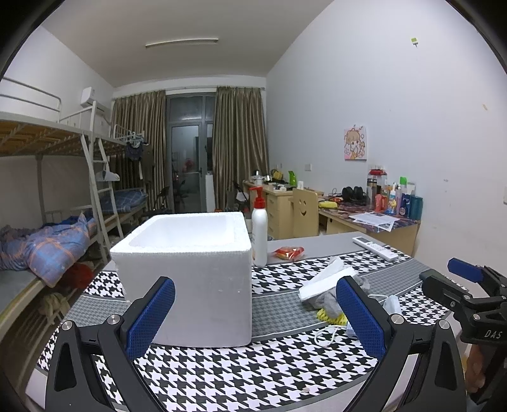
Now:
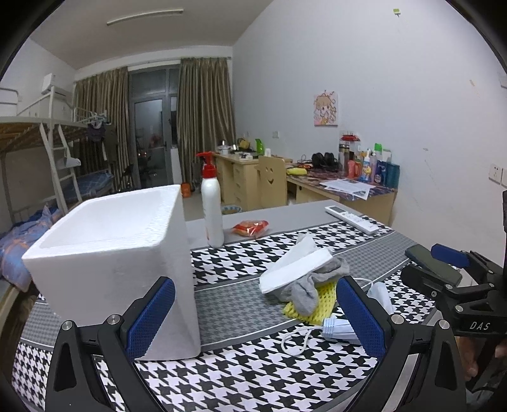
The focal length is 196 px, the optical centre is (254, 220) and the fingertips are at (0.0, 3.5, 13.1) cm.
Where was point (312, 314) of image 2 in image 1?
[339, 317]
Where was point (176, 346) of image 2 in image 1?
[229, 337]
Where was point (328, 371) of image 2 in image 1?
[349, 359]
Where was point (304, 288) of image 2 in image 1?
[334, 296]
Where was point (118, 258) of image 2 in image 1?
[214, 258]
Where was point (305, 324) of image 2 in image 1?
[333, 325]
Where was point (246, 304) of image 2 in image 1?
[287, 310]
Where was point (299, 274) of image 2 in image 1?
[330, 286]
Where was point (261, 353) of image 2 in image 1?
[298, 344]
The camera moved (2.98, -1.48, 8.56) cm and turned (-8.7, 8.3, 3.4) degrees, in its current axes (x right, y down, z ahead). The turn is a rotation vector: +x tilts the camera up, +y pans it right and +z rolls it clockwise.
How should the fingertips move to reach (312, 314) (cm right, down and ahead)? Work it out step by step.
Same point in image 1: (339, 317)
Lens distortion: too large to triangulate
Estimated depth ~ 22.9 cm
Right of the camera ~ 7.7 cm
Down from the camera ~ 12.4 cm
From the fingertips = (right, down, depth) - fingertips = (7.7, 12.4, 22.9) - (0.0, 3.5, 13.1) = (7.7, 8.9, 9.8) cm
Between the fingers? no
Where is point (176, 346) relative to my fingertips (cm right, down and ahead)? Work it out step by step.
Same point in image 1: (229, 337)
Lens distortion: too large to triangulate
Estimated depth ~ 16.4 cm
Right of the camera ~ -8.3 cm
Down from the camera ~ 13.3 cm
From the fingertips = (right, down, depth) - fingertips = (-8.3, 13.3, 16.4) - (0.0, 3.5, 13.1) = (-8.3, 9.8, 3.3) cm
Between the fingers? no
